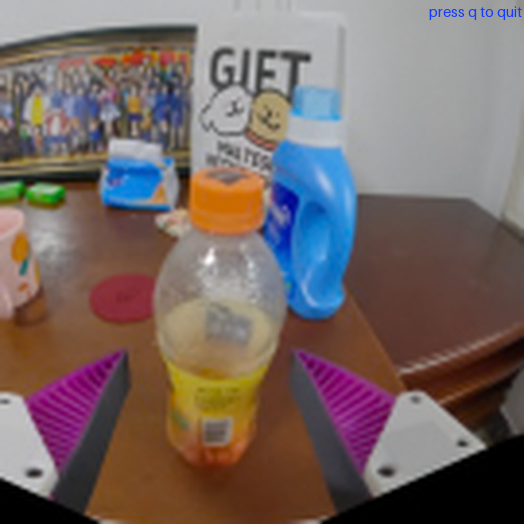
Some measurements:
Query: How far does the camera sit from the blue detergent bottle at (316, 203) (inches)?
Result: 13.6 in.
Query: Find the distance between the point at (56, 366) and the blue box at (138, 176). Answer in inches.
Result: 15.9 in.
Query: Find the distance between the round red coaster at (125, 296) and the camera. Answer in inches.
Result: 15.0 in.
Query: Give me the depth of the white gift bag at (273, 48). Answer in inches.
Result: 17.2 in.
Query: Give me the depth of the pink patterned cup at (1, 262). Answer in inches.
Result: 11.5 in.
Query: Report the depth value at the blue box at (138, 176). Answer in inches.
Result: 22.8 in.
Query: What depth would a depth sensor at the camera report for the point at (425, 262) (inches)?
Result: 26.5 in.
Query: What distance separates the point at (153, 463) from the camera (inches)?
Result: 8.6 in.
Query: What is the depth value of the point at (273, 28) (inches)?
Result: 16.6 in.
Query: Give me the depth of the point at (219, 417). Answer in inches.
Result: 7.0 in.
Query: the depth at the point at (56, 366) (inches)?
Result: 10.9 in.
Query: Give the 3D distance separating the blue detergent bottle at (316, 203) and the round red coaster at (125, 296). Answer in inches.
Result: 9.6 in.
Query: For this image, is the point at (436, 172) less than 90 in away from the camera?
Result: Yes.
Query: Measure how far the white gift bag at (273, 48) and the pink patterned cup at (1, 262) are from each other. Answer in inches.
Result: 18.5 in.
